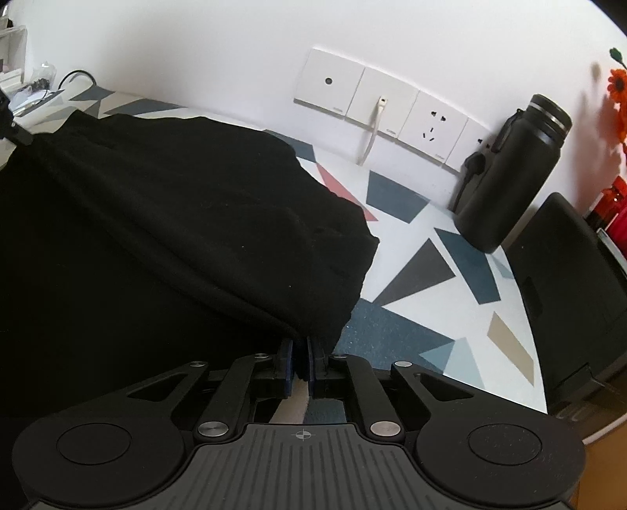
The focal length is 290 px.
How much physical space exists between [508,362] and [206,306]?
0.953 feet

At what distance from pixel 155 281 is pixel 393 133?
1.321ft

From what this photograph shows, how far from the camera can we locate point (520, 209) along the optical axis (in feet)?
1.07

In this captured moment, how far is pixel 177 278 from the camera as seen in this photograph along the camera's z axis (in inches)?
6.63

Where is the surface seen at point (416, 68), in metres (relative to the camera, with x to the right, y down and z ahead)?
(0.172, -0.301, 0.333)

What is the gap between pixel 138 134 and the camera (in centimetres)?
30.9

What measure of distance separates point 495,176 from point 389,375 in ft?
1.24

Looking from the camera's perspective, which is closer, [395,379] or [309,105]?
[395,379]

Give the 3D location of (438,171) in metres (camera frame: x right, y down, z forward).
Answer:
(0.227, -0.166, 0.425)

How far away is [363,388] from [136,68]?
2.165ft

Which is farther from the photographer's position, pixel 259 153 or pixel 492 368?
pixel 259 153

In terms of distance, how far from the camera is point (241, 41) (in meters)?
0.37

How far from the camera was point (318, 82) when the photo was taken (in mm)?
387

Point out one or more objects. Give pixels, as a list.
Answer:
- black garment (157, 220)

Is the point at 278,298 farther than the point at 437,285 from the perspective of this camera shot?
No

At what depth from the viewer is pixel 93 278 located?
0.522 feet

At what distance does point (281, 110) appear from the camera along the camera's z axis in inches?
17.03

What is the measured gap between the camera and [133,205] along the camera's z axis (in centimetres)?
17.7
